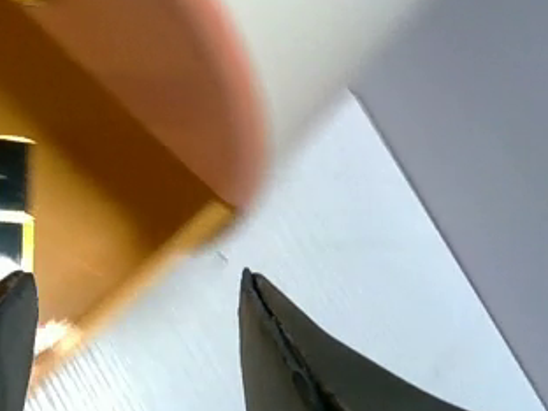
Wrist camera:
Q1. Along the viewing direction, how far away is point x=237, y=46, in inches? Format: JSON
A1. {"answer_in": 9.1}

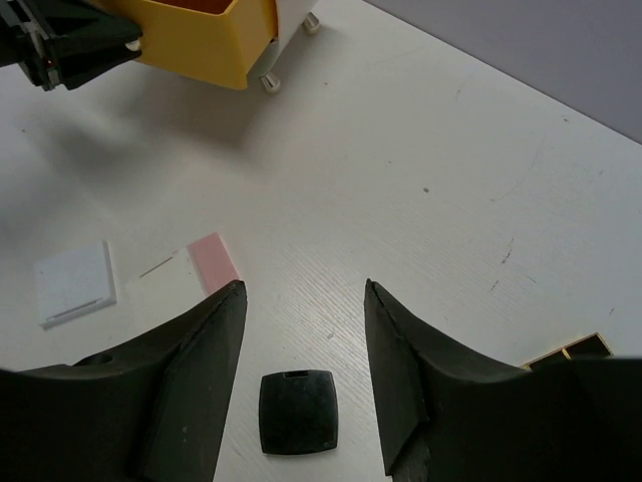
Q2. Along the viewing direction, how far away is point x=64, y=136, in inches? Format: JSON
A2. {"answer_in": 20.2}

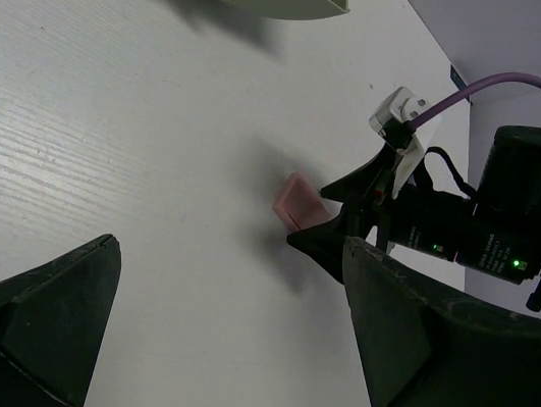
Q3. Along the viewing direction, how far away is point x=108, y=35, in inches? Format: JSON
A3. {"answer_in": 11.6}

